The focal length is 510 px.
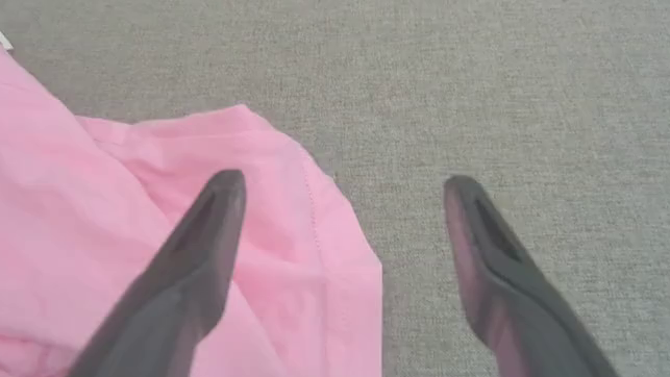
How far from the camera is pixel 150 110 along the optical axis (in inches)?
10.02

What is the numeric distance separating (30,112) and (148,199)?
71mm

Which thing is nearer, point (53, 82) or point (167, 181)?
point (167, 181)

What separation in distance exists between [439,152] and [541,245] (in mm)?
56

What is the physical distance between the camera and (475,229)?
92 mm

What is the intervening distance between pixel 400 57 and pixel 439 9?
4.6 centimetres

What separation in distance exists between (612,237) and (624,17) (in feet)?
0.457

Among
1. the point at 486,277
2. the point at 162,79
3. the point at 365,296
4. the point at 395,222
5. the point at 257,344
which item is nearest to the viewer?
the point at 486,277

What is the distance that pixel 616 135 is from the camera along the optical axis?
22.2 cm

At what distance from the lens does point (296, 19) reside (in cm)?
28.7

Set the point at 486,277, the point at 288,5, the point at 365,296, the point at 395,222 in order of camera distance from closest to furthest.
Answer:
the point at 486,277, the point at 365,296, the point at 395,222, the point at 288,5

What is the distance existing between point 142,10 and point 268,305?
8.73 inches

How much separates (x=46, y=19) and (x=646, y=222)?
1.130 ft

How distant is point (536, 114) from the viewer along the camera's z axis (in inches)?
9.10

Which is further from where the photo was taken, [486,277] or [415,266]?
[415,266]

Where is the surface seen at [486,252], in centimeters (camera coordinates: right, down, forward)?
(2.5, 1.1, 8.8)

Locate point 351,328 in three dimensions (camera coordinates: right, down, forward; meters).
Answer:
(0.006, 0.046, 0.175)

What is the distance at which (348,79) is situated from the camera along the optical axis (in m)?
0.254

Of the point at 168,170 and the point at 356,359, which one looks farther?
the point at 168,170

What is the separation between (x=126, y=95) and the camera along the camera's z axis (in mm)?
263

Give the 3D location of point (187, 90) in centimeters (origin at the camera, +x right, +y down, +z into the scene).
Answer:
(-7.6, -5.1, 26.0)

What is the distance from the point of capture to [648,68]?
243mm

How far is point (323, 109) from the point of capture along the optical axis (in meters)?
0.244
